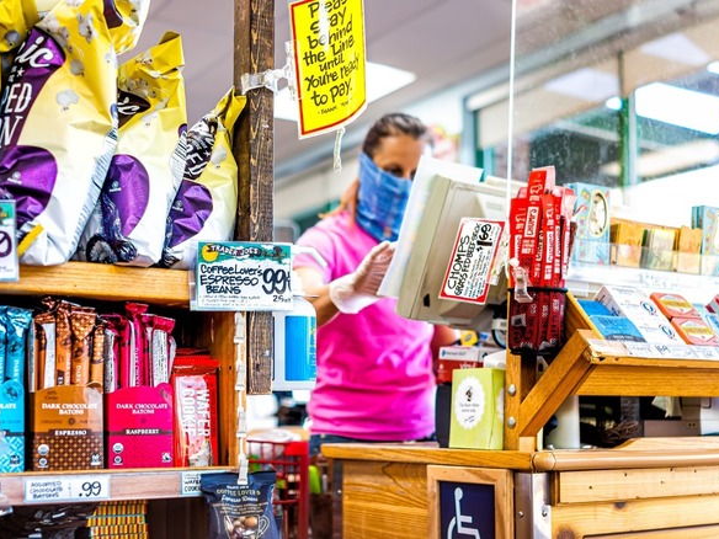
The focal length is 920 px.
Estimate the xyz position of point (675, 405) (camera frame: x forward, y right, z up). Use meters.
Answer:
(2.34, 0.80, -0.34)

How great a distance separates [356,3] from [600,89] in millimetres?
1135

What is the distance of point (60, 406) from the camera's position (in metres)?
1.54

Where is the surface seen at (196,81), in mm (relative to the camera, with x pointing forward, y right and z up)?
(6863, -1212, 1395)

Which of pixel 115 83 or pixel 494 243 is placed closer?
pixel 115 83

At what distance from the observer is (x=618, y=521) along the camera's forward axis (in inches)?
78.0

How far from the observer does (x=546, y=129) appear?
253 centimetres

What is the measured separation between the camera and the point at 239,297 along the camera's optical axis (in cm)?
166

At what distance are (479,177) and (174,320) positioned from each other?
103cm

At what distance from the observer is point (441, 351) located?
8.30 feet

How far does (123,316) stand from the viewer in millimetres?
1652

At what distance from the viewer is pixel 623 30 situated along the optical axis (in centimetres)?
288

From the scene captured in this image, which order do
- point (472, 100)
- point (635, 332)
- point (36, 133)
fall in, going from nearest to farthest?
1. point (36, 133)
2. point (635, 332)
3. point (472, 100)

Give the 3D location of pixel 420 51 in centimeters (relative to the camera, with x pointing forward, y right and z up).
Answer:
(614, 41, 145)

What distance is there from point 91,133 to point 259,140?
35cm

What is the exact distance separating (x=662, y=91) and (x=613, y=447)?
1.29 metres

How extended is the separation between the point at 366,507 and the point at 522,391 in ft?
1.92

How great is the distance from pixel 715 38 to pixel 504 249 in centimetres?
137

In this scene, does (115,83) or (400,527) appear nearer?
(115,83)

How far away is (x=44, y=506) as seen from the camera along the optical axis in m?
1.54

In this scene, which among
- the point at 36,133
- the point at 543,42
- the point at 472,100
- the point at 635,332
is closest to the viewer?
the point at 36,133

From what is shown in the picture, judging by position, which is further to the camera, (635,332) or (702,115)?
(702,115)

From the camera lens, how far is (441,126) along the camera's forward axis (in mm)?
7488
